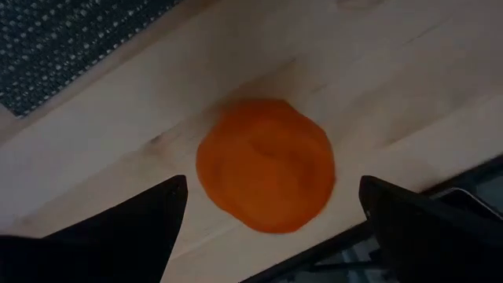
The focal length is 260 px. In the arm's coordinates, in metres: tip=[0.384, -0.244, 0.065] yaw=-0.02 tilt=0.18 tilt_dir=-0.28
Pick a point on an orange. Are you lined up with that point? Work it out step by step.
Orange: pixel (266, 164)
Where the gripper would land: (274, 182)
Error right in the picture ≈ -0.003 m
Error up in the picture ≈ 0.009 m
Picture right, in the arm's axes = (cos(yaw), sin(yaw)) = (cos(-0.02), sin(-0.02)) = (1.000, -0.020)
Picture up, in the arm's axes = (-sin(yaw), cos(yaw)) = (0.020, 1.000)
Move = error right × picture right + error up × picture up = -0.003 × (1.000, -0.020) + 0.009 × (0.020, 1.000) = (-0.003, 0.009) m
Target = tip + move = (0.384, -0.244) + (-0.003, 0.009) = (0.381, -0.235) m
Distance to move = √((-0.003)² + 0.009²) = 0.009 m
Lined up (within 0.02 m)? 0.009 < 0.02, so yes
